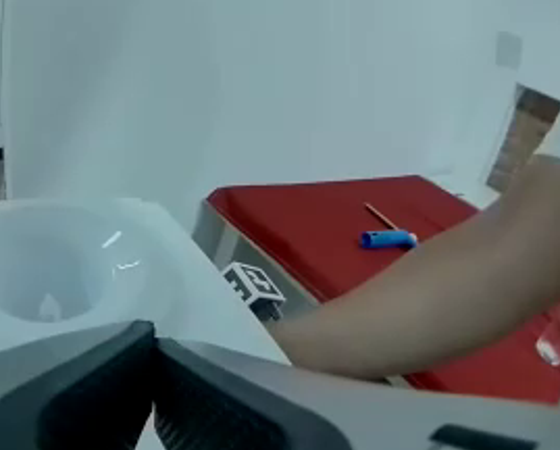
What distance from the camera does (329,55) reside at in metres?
0.690

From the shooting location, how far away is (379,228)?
784 mm

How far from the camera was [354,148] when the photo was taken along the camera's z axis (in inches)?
38.65

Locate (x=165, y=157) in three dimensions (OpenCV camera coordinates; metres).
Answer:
(-0.194, -0.119, 0.519)

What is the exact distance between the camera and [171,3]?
378mm

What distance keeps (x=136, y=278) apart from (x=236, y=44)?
455 millimetres

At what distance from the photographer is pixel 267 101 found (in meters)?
0.624

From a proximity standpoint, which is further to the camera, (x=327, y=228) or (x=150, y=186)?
(x=327, y=228)

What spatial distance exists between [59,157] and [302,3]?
1.767ft

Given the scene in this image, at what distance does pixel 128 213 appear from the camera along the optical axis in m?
0.296

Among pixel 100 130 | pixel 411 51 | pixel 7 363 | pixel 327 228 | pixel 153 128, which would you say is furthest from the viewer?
pixel 411 51

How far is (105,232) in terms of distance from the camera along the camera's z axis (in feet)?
0.768

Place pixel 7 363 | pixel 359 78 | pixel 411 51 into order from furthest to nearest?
pixel 411 51 → pixel 359 78 → pixel 7 363

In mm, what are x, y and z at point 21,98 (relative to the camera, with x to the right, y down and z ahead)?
(-323, -165, 293)

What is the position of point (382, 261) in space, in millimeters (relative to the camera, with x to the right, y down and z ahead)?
(195, 69, 640)

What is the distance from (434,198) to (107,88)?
3.788 ft

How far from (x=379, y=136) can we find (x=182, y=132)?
74.5cm

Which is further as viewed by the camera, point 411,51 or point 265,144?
point 411,51

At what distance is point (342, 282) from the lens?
535mm

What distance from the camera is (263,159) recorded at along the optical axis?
2.333 feet

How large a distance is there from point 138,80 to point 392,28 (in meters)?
0.747

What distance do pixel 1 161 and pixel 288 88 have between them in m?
2.211

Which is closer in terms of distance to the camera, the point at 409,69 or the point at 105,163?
the point at 105,163
